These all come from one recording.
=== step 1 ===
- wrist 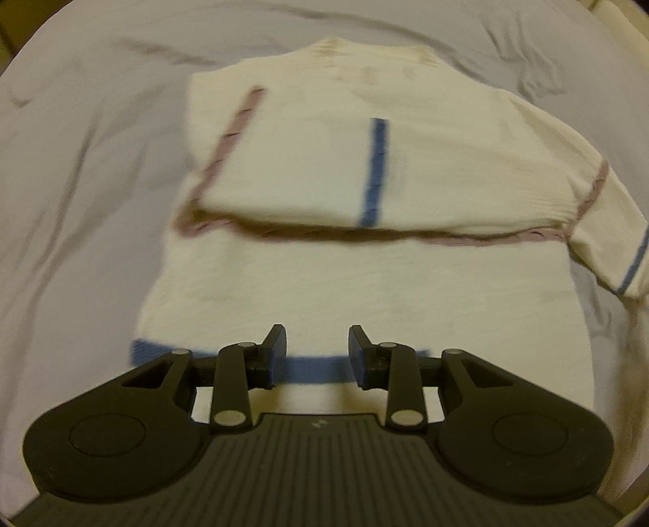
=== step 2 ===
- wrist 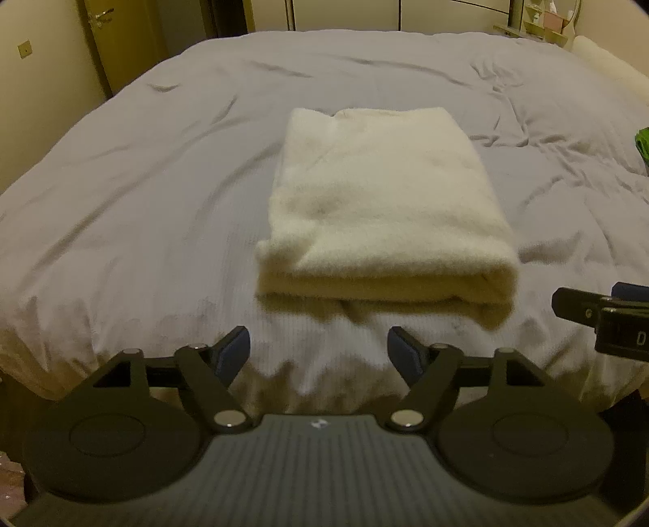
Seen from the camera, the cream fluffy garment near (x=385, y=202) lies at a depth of 229 mm.
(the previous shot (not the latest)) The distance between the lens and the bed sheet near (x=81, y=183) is 235 mm.
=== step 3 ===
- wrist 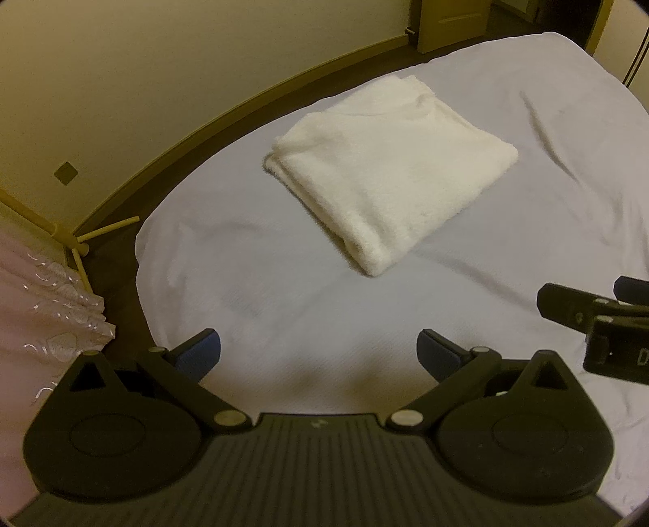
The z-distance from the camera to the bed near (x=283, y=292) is 352 mm.
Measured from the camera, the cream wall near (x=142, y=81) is 782 mm away.
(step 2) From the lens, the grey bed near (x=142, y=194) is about 349 mm away.
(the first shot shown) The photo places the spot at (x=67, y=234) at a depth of 221 mm.
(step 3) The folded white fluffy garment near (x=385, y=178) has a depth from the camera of 341 mm.
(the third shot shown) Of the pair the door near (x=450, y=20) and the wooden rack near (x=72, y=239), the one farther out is the door.
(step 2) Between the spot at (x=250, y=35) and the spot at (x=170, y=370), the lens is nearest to the spot at (x=170, y=370).
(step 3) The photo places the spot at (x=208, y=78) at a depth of 949 mm.
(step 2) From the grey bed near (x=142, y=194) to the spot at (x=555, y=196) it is 569 mm.
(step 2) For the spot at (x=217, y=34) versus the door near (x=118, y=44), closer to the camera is the door near (x=118, y=44).
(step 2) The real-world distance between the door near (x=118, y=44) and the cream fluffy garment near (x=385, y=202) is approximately 2009 mm.
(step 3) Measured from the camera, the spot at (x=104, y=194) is 1052 mm away.
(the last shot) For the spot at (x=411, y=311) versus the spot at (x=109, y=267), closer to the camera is the spot at (x=411, y=311).
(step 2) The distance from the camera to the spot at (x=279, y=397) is 224 mm.
